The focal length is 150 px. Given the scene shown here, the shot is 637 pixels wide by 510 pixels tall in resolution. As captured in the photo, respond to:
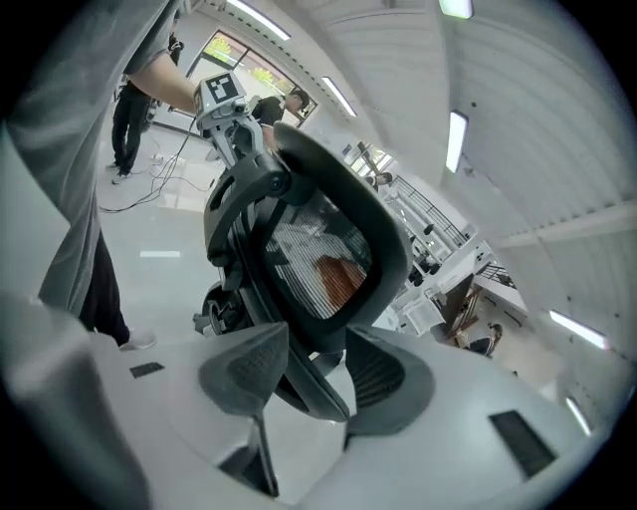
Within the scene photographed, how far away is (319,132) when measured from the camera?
4.109 metres

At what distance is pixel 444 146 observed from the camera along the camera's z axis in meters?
1.778

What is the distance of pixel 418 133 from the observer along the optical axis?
6.845 ft

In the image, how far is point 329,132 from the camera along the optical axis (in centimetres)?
419.7

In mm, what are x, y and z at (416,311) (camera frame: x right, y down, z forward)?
(1635, 1001, 2198)

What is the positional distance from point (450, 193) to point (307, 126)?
448.8cm

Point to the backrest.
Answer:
[328,250]

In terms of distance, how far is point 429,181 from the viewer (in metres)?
3.035

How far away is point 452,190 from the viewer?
2596 mm

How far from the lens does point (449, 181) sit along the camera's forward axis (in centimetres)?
251.8

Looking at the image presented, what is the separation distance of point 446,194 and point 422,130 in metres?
1.670

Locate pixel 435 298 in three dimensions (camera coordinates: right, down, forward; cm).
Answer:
(385.2, 153.6, 417.9)

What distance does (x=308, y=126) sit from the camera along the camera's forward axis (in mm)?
3885
